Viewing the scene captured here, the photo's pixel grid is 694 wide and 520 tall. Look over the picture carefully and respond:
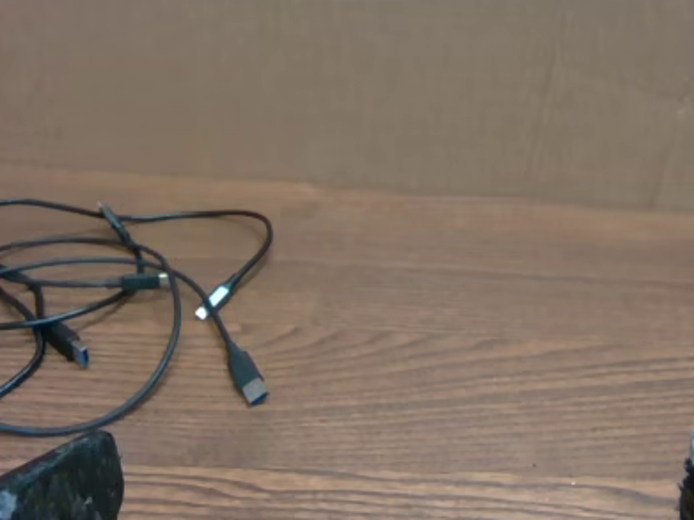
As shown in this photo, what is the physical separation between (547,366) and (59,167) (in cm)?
53.0

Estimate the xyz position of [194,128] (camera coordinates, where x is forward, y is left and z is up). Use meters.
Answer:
(0.603, 0.152, 0.133)

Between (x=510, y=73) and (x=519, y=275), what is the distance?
0.695ft

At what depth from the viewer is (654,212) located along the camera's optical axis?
598mm

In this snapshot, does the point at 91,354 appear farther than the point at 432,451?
Yes

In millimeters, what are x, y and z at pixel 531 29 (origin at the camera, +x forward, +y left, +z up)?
(530, -175, 219)

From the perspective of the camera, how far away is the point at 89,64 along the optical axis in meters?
0.580

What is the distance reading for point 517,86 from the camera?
1.825 ft

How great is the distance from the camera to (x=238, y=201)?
1.893ft

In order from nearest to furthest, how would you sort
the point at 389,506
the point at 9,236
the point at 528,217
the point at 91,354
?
the point at 389,506, the point at 91,354, the point at 9,236, the point at 528,217

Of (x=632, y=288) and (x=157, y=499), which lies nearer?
(x=157, y=499)

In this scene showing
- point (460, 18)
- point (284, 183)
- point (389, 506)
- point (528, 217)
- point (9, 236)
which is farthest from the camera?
point (284, 183)

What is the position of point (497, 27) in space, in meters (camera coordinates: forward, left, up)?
(0.532, -0.143, 0.219)

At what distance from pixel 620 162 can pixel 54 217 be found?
0.550 m

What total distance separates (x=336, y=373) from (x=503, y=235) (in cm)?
25.2

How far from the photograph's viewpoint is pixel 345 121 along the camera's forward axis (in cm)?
58.7

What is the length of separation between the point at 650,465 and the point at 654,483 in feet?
0.041

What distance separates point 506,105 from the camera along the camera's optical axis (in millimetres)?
566

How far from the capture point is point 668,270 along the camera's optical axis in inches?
19.15

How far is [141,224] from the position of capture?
0.528 meters

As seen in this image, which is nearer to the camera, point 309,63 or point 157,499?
point 157,499

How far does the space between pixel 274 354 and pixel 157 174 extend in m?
0.325

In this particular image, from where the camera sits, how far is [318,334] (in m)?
0.396
